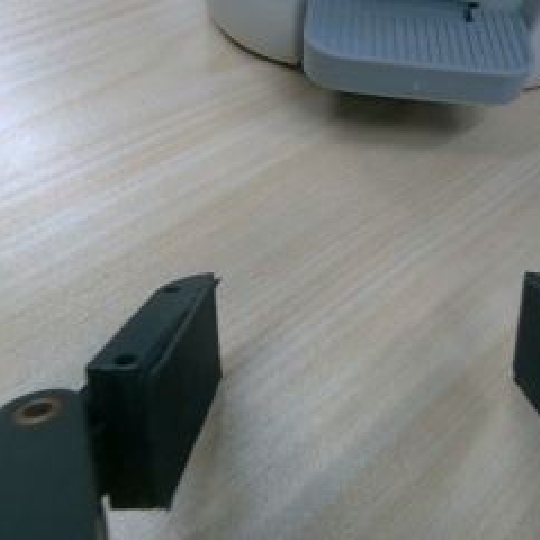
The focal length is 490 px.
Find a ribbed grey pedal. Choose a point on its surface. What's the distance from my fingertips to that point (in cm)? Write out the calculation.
Where the fingertips would meet: pixel (372, 302), depth ≈ 11.4 cm
Ribbed grey pedal: pixel (415, 50), depth ≈ 14.1 cm
Forward = object depth - fingertip depth = 14.1 - 11.4 = 2.7 cm
Right of the fingertips ≈ 1.5 cm
Down from the fingertips ≈ -7.1 cm
Distance = √(forward² + right² + down²) = √(2.7² + 1.5² + (-7.1)²) = 7.7 cm
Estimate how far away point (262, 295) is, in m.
0.126
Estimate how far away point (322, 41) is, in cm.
14.1
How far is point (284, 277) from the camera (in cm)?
12.9
